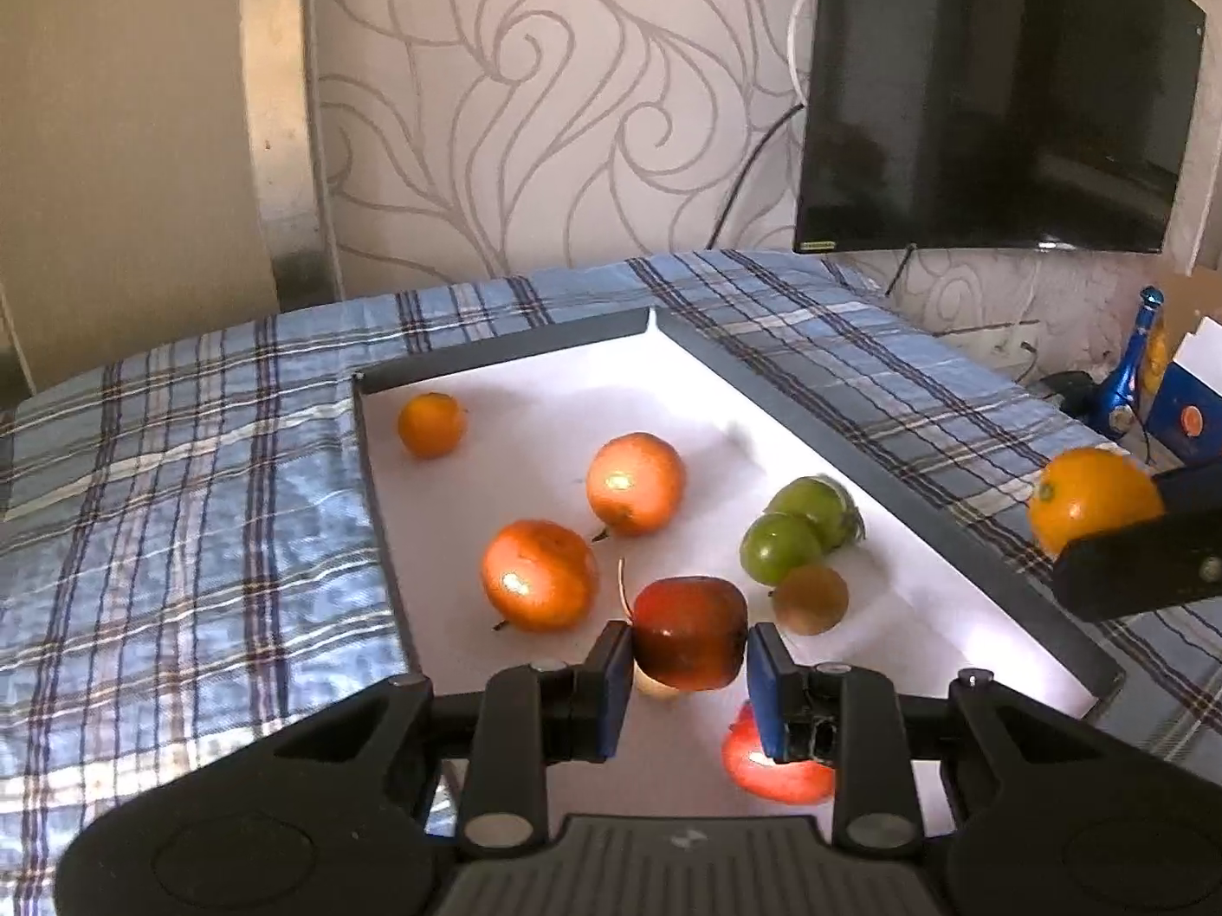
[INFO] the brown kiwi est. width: 1.0in.
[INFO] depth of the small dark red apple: 5.9in.
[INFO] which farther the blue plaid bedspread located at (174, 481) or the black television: The black television.
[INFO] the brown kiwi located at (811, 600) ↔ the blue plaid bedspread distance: 13.5in.
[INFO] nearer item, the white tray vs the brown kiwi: The brown kiwi.
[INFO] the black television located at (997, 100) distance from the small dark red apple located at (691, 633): 31.4in.
